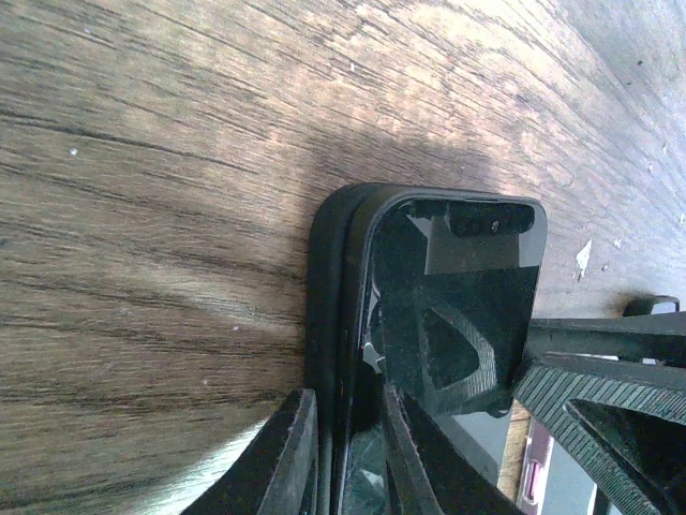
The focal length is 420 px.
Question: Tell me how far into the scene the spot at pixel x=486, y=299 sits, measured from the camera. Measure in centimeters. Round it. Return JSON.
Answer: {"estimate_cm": 11}

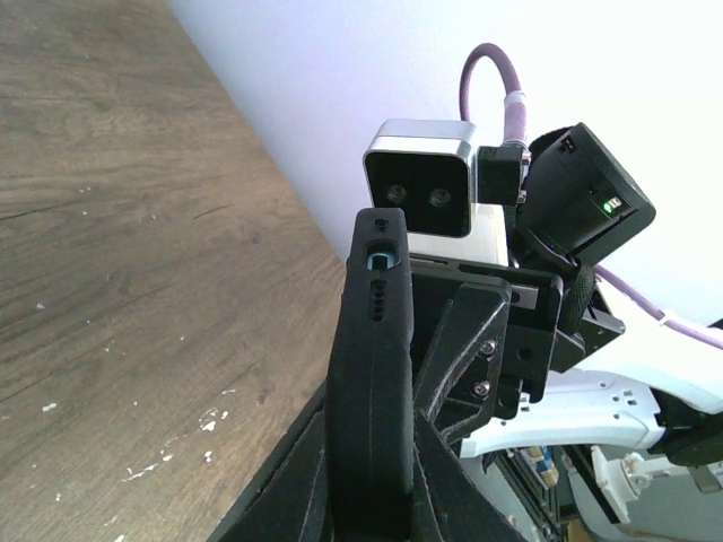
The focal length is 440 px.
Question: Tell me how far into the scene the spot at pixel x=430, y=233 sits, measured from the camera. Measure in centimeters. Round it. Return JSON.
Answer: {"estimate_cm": 20}

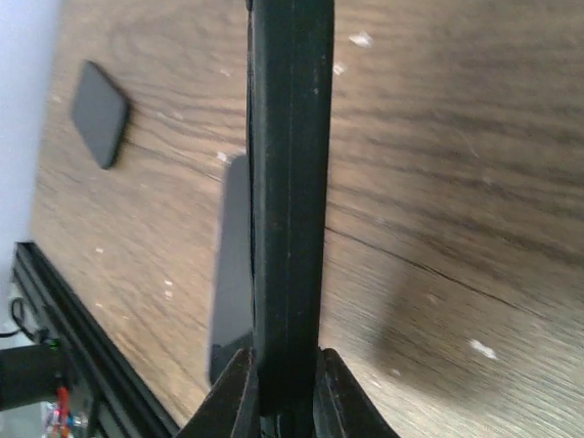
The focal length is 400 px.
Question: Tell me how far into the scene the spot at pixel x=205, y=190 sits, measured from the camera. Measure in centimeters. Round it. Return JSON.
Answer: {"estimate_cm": 28}

